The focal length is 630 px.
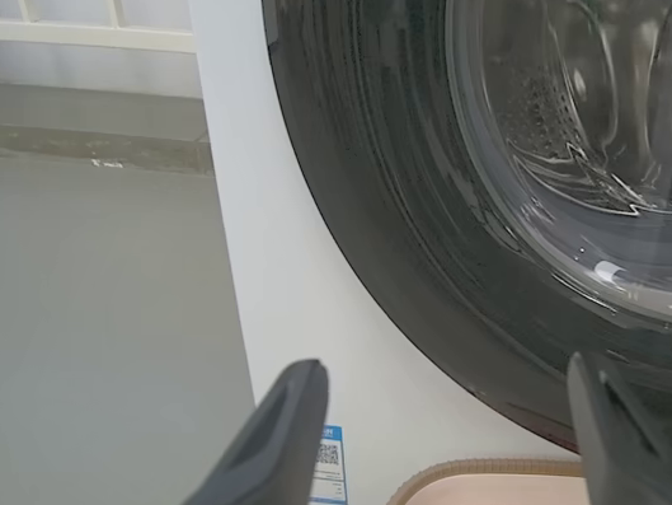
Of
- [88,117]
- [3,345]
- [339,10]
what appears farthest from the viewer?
[88,117]

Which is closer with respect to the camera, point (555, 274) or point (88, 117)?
point (555, 274)

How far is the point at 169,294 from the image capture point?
915 millimetres

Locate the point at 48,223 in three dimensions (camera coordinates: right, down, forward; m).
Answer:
(-0.449, -0.046, 1.104)

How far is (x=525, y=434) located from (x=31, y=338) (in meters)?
0.65

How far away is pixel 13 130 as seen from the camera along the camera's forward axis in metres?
1.28

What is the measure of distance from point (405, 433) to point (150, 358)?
1.352ft

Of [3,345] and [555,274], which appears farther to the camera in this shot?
[3,345]

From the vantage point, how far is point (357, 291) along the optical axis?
0.44 meters

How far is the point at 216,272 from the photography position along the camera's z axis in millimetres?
945

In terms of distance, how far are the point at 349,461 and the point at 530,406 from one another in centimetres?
20.7

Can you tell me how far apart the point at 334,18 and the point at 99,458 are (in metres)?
0.54

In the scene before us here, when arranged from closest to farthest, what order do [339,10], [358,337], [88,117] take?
[339,10], [358,337], [88,117]

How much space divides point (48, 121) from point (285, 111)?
42.22 inches

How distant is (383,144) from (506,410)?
184mm

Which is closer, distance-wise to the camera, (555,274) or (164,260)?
(555,274)

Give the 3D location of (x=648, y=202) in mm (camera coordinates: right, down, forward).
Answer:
(203, -33, 384)

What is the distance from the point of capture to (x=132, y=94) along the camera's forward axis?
4.439ft

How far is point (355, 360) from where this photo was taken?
1.548 ft

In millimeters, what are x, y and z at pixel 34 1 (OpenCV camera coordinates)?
(-526, -444, 1231)

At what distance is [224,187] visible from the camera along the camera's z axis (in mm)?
417

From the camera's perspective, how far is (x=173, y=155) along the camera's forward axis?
1.22 metres

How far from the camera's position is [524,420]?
0.39m
